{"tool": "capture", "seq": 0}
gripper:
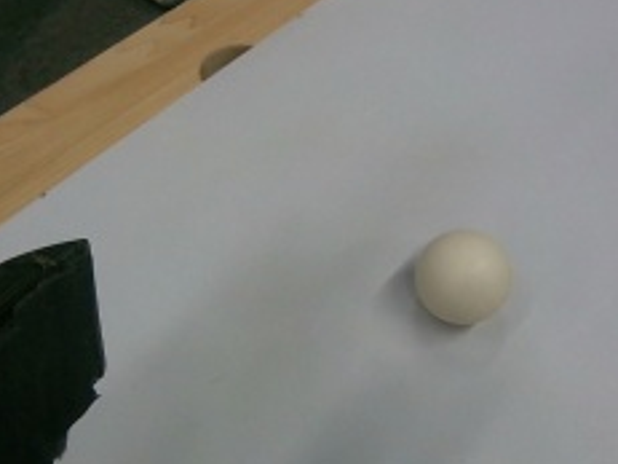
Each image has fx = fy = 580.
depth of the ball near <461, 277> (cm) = 23
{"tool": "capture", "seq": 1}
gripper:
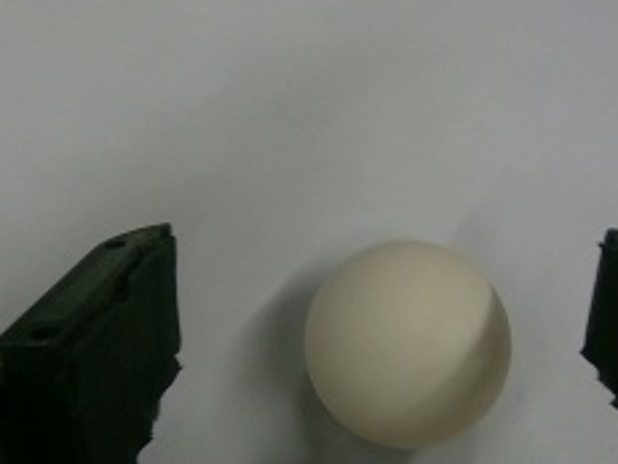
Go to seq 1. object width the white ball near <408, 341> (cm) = 4
